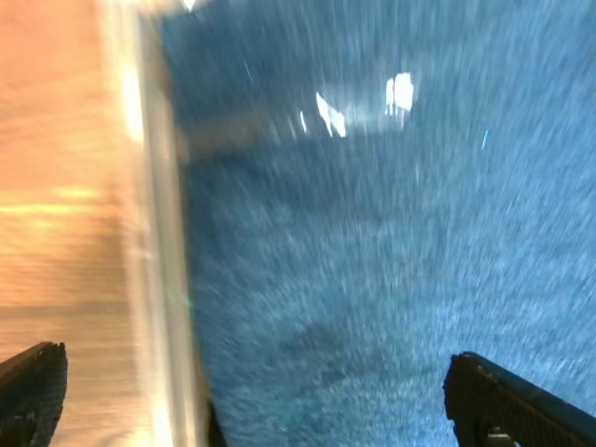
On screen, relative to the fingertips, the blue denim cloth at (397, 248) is higher.
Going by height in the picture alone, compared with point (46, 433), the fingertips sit higher.
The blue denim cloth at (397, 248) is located 8 in from the end effector's fingertips.
